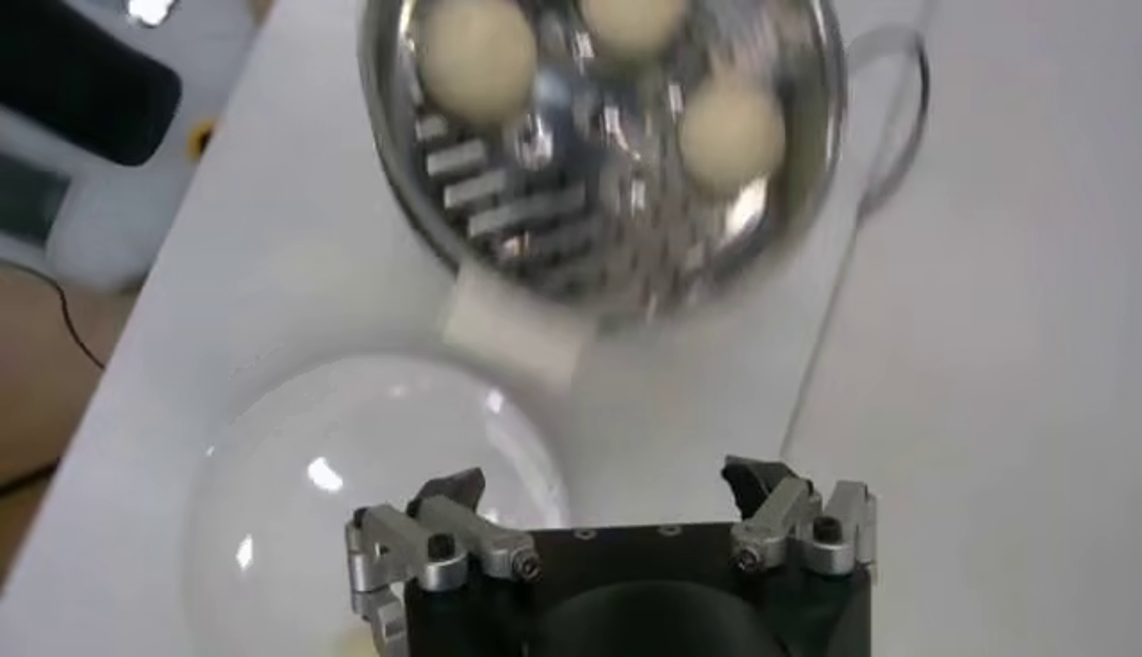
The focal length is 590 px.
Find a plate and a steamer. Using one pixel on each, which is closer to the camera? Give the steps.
Plate: at (384, 482), depth: about 50.5 cm
Steamer: at (598, 154), depth: about 41.4 cm
Comparison: 41.4 < 50.5
Closer to the camera: steamer
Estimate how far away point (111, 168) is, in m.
0.876
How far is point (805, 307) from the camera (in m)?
0.628
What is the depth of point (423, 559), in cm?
14.4
